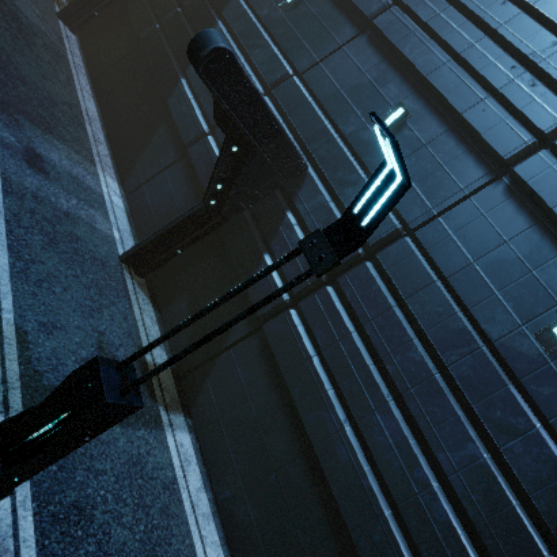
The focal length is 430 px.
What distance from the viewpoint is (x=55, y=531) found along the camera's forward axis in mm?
5788

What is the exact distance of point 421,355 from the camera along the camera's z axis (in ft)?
24.8

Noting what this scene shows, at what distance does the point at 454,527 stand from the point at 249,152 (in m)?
7.90

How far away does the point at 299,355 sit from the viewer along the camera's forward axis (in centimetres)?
867

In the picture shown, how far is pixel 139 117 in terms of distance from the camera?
14.4 m

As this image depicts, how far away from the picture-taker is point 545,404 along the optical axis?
6.54 meters

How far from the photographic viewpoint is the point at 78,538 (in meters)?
5.98

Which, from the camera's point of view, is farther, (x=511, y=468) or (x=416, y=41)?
(x=416, y=41)

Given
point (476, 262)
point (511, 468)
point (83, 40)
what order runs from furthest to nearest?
point (83, 40) > point (476, 262) > point (511, 468)

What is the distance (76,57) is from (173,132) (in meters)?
6.22

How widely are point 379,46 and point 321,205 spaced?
15.9ft

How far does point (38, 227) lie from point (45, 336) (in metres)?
2.57

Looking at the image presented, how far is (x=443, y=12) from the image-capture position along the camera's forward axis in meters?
10.3

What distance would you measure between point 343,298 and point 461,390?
9.79 feet

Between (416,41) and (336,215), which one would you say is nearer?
(336,215)

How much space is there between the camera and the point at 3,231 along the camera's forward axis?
8.22 m

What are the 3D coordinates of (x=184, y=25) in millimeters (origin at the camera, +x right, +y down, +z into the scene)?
(-2969, -8315, 14955)

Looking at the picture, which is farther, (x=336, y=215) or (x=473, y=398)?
(x=336, y=215)

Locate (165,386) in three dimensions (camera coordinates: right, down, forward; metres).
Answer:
(-2.29, 2.26, 9.50)

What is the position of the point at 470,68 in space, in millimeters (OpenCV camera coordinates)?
(4385, -4763, 9375)

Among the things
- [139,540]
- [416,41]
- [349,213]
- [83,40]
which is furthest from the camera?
[83,40]

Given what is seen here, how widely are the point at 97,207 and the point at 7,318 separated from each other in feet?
16.3

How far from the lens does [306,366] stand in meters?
8.51
